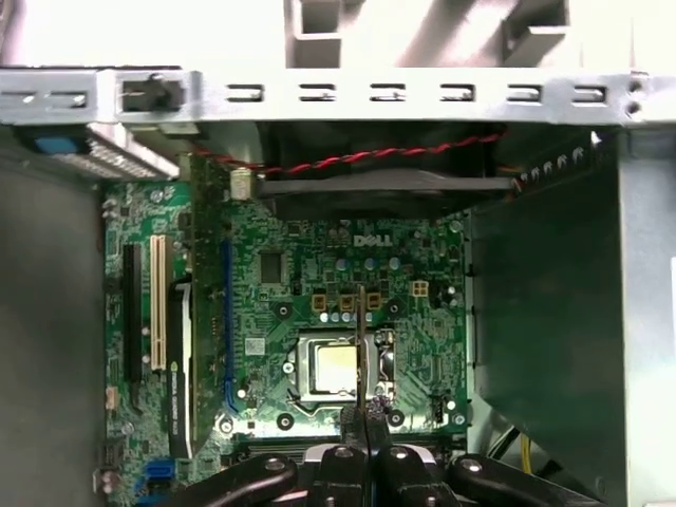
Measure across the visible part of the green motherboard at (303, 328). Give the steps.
Real size ≈ 24.2 cm
Edges: (106, 333), (463, 325)
Size in the image = √((463 − 106)² + (333 − 325)²) = 357 px
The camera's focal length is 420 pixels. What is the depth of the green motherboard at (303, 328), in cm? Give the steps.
Distance from the camera = focal length × real size ÷ size in the image = 420 × 24.2 ÷ 357 = 28.5 cm
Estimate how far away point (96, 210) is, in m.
0.276
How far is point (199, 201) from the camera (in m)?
0.220
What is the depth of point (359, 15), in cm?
29.7
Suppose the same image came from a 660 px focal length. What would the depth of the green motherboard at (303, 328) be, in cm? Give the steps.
Distance from the camera = focal length × real size ÷ size in the image = 660 × 24.2 ÷ 357 = 44.7 cm
